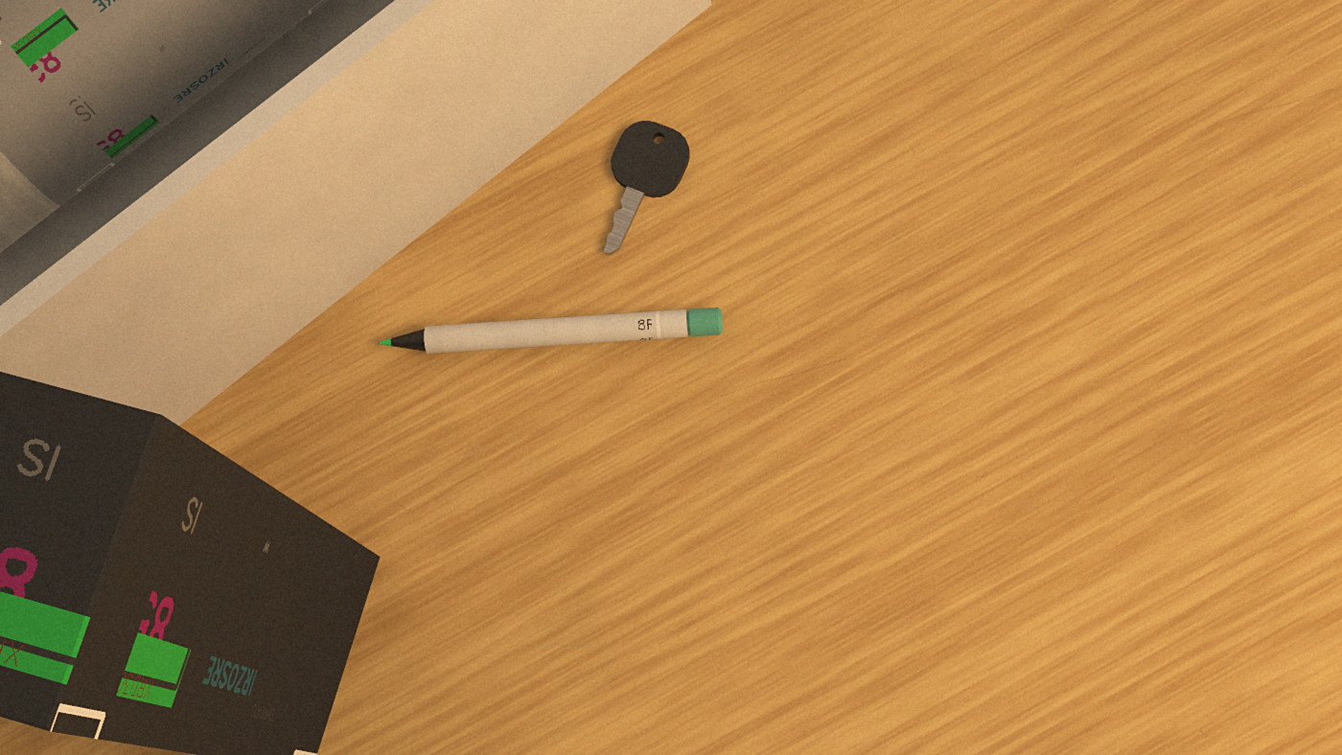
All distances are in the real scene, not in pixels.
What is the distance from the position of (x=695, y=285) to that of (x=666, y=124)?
5.7 centimetres

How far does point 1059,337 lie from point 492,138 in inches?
7.43

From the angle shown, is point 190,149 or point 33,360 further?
point 190,149

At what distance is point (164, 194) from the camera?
485mm

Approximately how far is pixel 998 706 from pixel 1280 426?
4.80 inches

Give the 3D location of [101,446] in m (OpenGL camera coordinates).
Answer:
(-0.120, -0.014, -0.391)

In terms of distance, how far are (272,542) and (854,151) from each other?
23.3 cm

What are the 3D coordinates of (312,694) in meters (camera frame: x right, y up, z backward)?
(-0.106, -0.093, -0.545)

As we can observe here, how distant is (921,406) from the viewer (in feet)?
1.887

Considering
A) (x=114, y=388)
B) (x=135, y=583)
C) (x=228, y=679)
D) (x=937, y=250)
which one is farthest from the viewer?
(x=937, y=250)

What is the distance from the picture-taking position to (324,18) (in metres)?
0.624

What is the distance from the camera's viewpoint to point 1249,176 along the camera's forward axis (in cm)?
58.4

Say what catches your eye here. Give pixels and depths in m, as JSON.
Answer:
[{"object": "key", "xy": [644, 171], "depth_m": 0.599}]

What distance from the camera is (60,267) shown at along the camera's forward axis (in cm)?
48.3

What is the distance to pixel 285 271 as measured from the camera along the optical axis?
560 mm

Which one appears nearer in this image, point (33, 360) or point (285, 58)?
point (33, 360)

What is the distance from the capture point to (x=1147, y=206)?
585 millimetres

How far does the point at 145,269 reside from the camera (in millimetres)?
502
